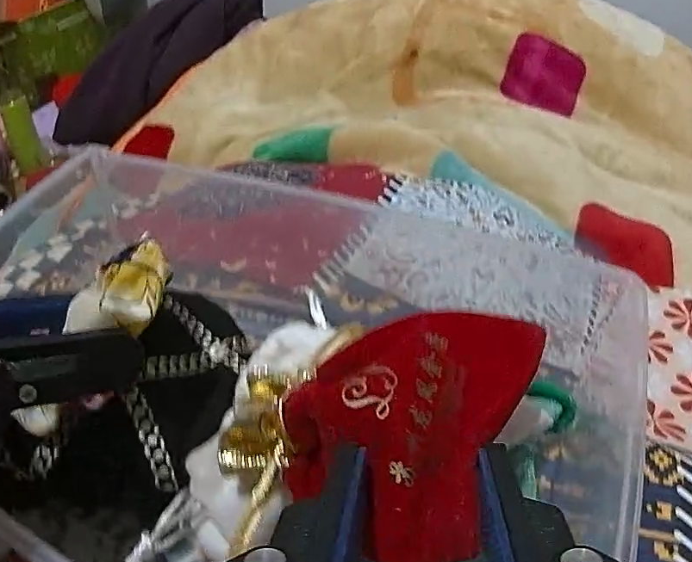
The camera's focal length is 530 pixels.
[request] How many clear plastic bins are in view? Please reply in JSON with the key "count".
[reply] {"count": 1}
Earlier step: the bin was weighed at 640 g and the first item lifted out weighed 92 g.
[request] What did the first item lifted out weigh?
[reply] The first item lifted out weighed 92 g.
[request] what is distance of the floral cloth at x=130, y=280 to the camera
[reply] Roughly 15.0 cm.
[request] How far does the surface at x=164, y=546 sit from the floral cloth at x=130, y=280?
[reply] Roughly 8.2 cm.
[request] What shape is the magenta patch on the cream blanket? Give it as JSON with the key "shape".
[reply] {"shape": "rounded square"}
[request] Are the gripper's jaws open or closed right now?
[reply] Partly open
